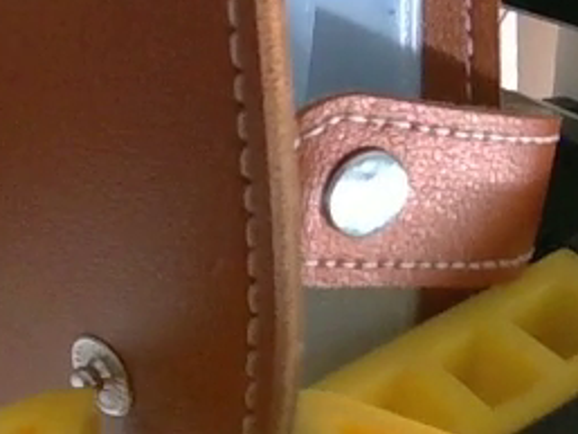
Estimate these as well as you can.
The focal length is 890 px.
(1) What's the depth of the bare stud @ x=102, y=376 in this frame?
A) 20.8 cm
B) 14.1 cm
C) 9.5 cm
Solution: C
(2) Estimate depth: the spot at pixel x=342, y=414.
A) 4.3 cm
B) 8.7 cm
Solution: B
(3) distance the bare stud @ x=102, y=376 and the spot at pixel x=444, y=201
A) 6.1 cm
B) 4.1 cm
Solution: B
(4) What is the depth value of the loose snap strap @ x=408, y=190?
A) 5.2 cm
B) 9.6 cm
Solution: B
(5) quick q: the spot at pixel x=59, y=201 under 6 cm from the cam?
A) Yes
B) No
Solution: B
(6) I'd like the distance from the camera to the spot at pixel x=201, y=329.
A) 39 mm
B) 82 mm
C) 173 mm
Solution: B
